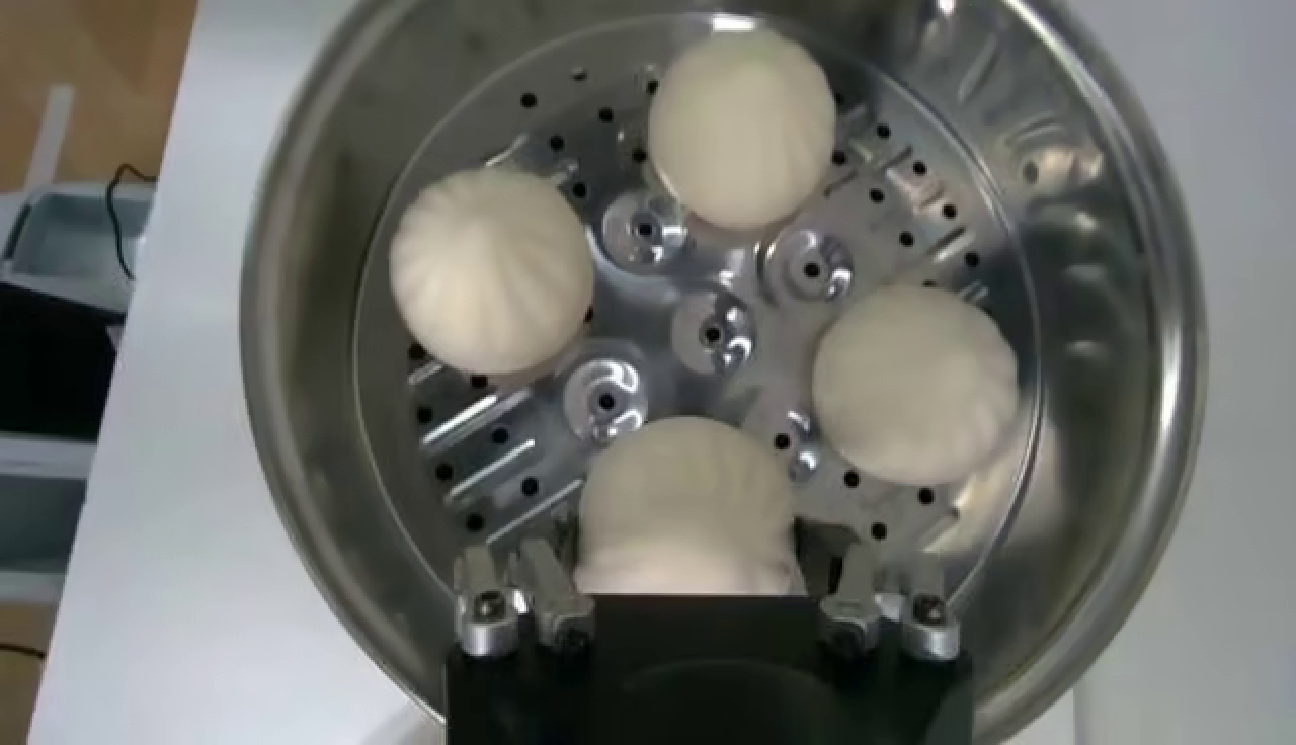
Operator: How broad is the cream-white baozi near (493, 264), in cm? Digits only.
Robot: 7.3
